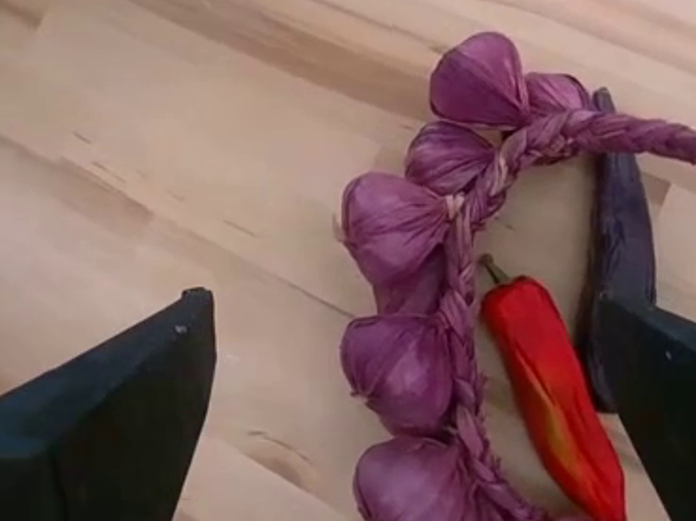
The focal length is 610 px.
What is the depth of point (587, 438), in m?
0.282
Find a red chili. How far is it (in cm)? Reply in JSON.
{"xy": [551, 386], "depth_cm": 28.7}
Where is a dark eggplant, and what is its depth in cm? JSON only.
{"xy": [623, 235], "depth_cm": 30.2}
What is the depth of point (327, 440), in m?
0.322
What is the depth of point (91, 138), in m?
0.378
